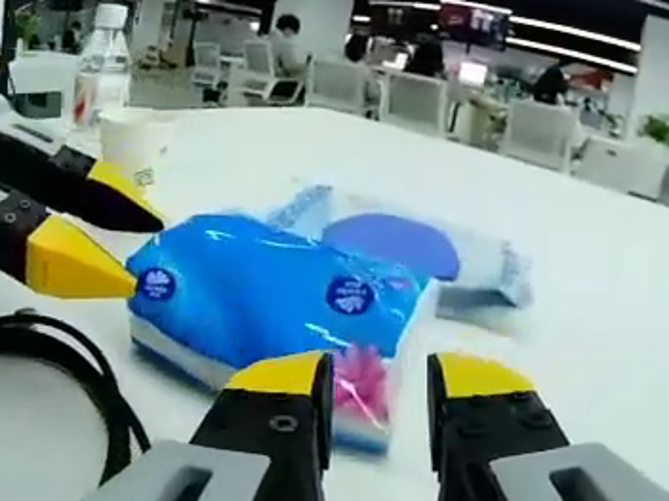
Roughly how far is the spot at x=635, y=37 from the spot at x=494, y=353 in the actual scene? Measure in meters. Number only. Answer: 5.297
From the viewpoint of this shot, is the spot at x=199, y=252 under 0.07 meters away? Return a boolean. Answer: false
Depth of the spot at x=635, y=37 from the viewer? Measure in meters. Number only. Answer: 3.329
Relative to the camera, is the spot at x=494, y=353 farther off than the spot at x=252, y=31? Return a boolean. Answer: false
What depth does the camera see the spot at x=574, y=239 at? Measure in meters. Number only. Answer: 0.438
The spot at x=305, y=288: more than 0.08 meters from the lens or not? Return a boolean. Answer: true
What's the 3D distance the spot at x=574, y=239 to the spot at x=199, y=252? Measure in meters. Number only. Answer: 0.440
